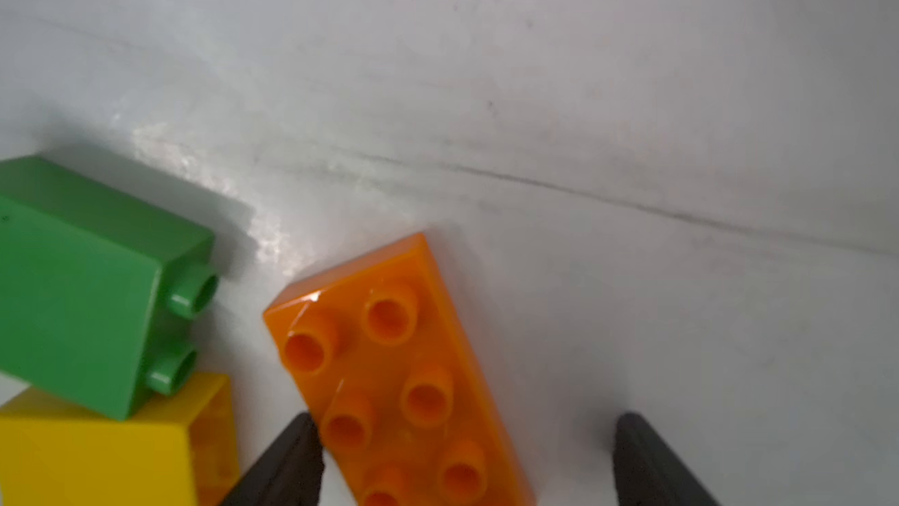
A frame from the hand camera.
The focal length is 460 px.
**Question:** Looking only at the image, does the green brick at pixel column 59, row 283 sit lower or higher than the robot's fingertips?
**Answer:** higher

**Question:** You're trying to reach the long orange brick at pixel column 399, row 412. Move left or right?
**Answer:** left

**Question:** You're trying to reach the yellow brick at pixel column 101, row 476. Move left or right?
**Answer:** left

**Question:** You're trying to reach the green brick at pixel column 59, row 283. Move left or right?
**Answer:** left

